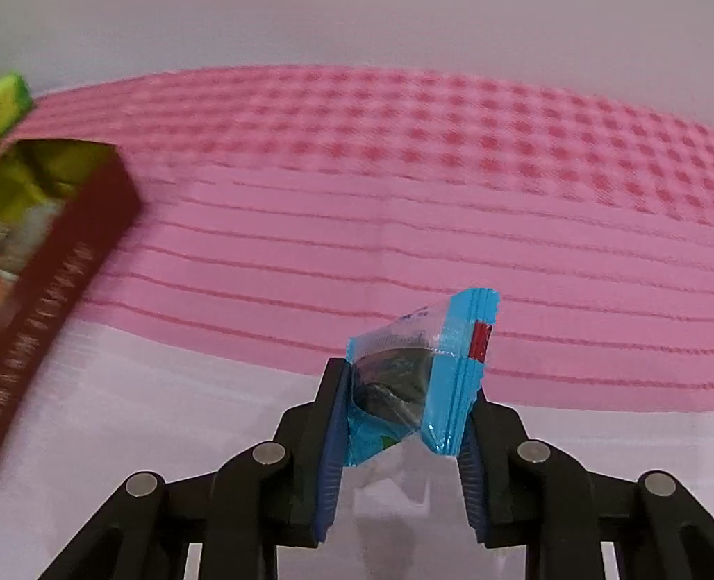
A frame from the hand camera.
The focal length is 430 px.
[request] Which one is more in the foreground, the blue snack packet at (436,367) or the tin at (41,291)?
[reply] The blue snack packet, it seems.
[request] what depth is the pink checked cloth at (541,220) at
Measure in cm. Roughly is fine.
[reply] Depth: 22 cm.
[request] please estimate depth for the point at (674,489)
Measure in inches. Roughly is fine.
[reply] I'd estimate 2 in.
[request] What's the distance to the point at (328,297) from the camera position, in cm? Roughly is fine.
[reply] The depth is 20 cm.
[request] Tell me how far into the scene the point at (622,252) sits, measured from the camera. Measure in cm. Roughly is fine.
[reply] It's roughly 20 cm from the lens.
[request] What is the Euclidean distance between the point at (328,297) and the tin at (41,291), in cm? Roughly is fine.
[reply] About 16 cm.
